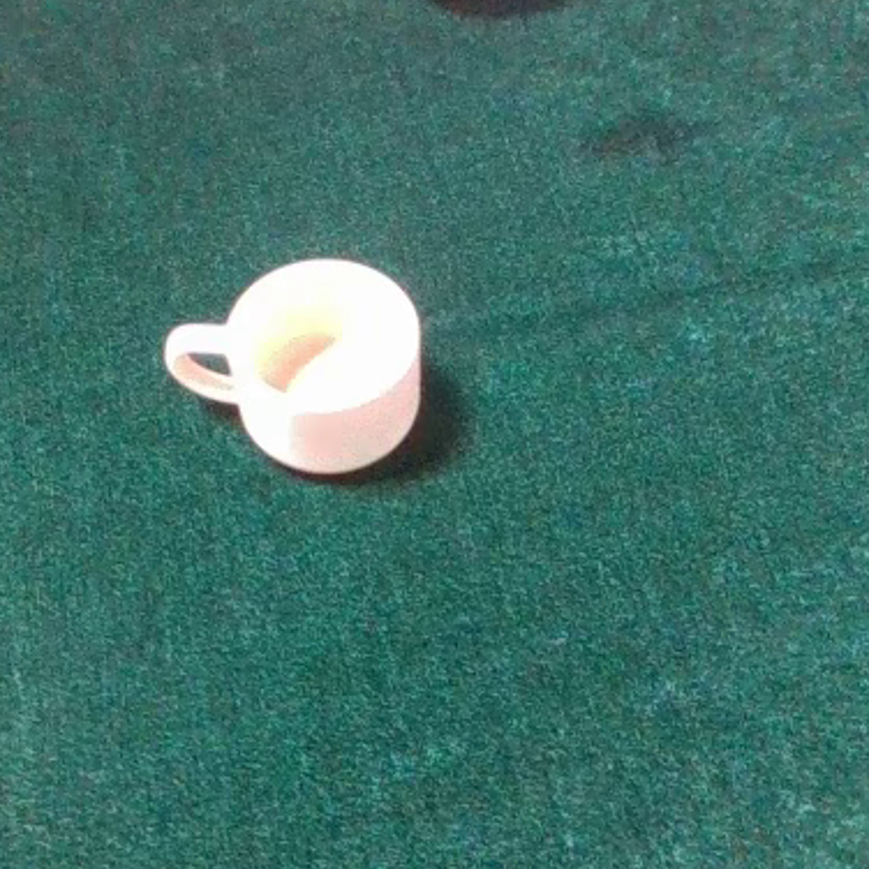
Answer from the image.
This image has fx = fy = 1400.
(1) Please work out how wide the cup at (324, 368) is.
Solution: It's about 6.5 cm across.
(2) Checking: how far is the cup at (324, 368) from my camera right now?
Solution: Close to 44.3 cm.
